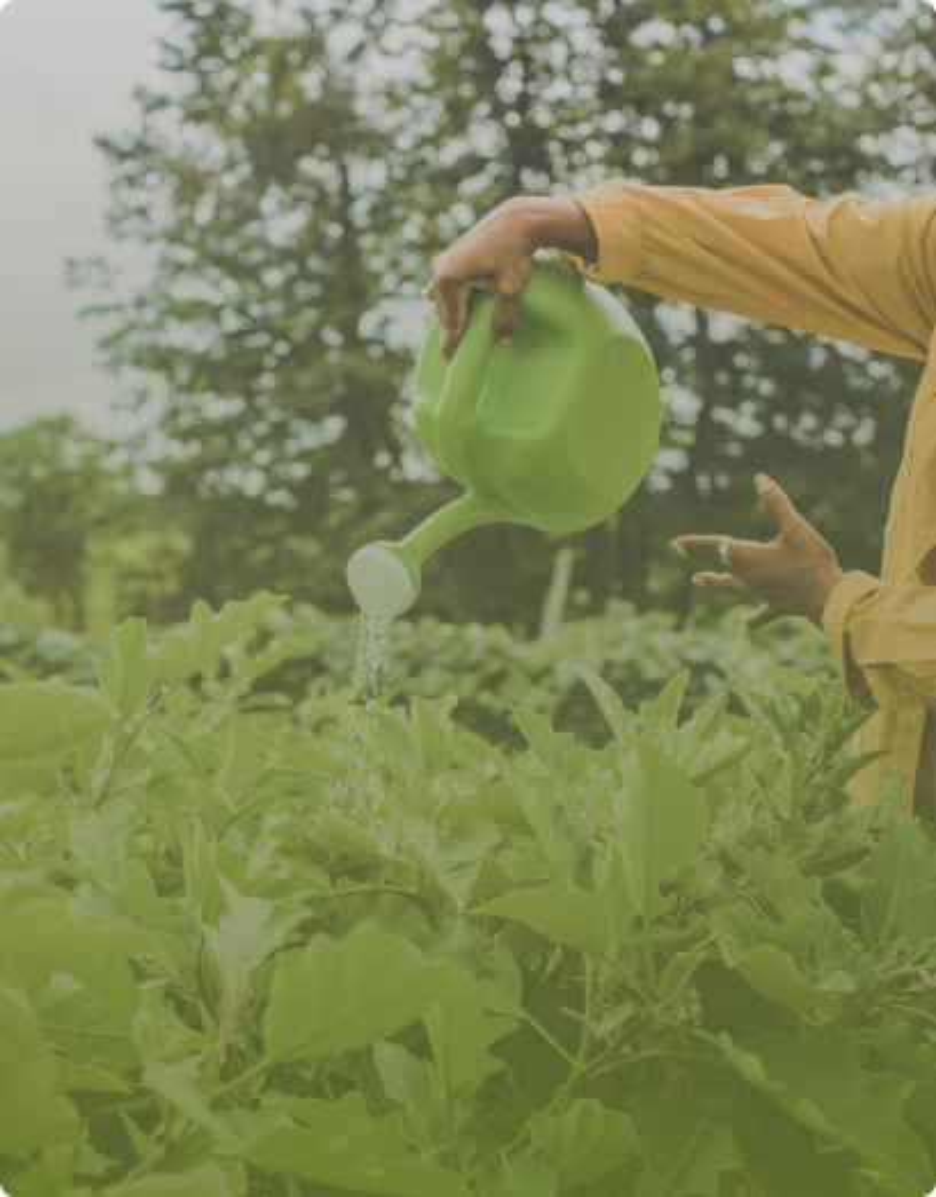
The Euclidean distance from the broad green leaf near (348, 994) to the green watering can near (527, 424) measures 3.3 ft.
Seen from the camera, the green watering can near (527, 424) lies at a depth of 6.5 ft.
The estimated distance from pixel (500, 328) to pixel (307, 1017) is 3.3 ft.
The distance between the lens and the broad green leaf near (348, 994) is 3.6 ft.
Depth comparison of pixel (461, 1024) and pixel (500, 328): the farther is pixel (500, 328).
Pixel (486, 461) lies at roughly 6.5 ft from the camera.
